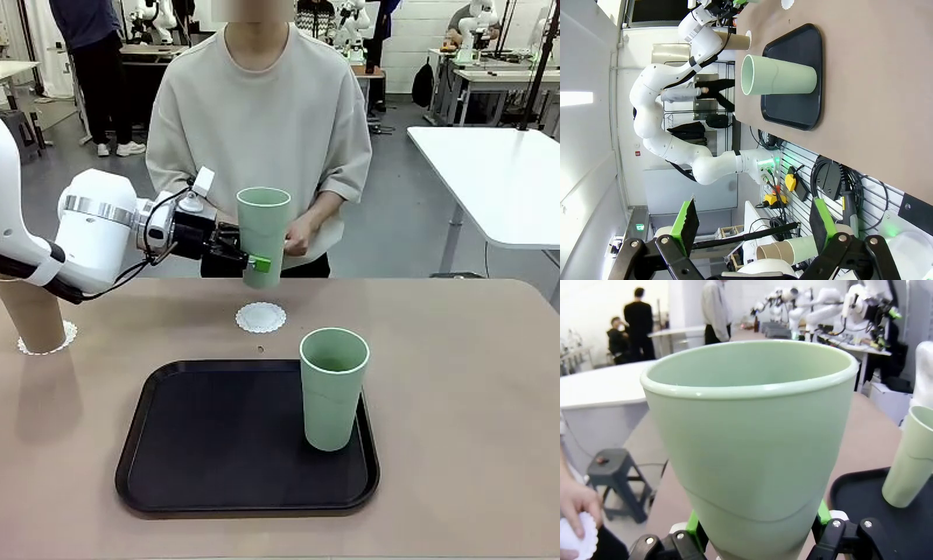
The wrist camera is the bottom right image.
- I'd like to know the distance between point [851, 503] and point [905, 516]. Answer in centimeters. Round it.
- About 11 centimeters.
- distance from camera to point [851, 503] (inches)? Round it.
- The camera is 12 inches from point [851, 503].
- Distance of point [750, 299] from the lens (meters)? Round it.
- It's roughly 4.14 meters from the lens.
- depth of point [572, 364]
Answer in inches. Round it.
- About 138 inches from the camera.
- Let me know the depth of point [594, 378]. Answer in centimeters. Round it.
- That's 101 centimeters.
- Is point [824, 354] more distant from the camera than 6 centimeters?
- yes
